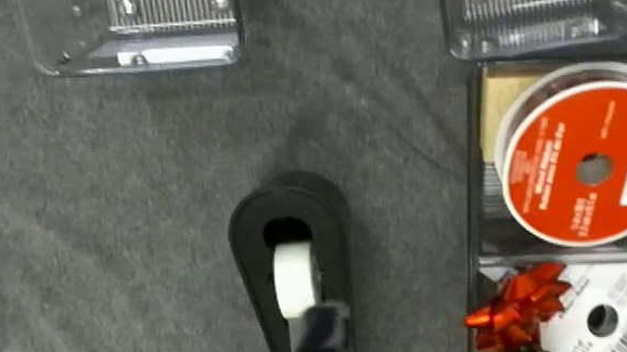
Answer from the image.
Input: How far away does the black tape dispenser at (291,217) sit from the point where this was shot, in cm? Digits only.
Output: 43.4
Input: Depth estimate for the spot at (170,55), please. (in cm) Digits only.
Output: 46.2
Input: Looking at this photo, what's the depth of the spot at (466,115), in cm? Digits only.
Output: 45.9
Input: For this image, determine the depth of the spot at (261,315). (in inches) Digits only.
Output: 18.1
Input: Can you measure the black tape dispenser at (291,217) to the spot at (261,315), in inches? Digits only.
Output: 2.6
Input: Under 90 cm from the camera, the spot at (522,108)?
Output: Yes.
